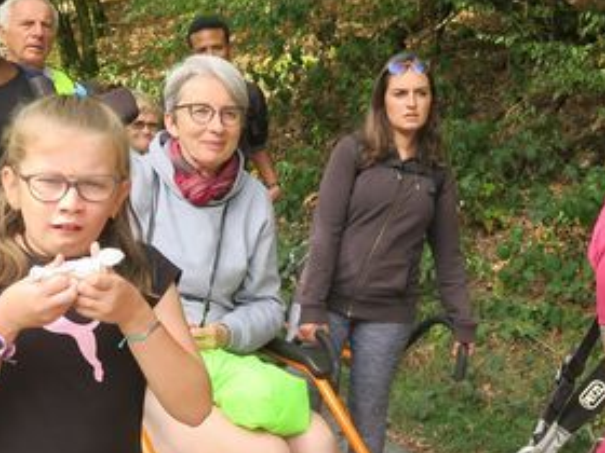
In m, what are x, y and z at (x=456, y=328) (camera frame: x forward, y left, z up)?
(4.33, -0.68, -0.45)

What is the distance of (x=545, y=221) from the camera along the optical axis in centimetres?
771

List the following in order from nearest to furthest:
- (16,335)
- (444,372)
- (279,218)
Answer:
1. (16,335)
2. (444,372)
3. (279,218)

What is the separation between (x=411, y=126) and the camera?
4.23 m

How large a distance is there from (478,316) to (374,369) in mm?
2987

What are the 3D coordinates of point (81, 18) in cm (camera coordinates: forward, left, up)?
(1445, 314, 299)

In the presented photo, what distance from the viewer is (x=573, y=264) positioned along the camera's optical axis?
7.33 metres

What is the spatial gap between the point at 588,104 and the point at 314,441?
21.6ft

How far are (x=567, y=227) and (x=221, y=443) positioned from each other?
17.4 ft

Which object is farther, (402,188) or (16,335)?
(402,188)

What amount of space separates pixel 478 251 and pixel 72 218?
6.44 metres

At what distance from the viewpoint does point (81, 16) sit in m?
14.4

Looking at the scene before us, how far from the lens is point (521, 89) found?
30.9 ft

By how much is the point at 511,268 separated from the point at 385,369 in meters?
3.46

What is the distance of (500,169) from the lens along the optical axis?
8702 millimetres

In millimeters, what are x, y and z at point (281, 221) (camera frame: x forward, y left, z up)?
(9373, 184, 52)

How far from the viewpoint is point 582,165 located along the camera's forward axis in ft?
27.3

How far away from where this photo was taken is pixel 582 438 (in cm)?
536

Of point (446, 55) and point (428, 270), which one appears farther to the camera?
point (446, 55)

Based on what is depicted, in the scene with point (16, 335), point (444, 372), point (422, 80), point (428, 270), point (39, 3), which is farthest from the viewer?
point (428, 270)

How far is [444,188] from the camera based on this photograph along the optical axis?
4.38m

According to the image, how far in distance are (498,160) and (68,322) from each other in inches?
276

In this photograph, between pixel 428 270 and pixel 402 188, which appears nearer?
pixel 402 188
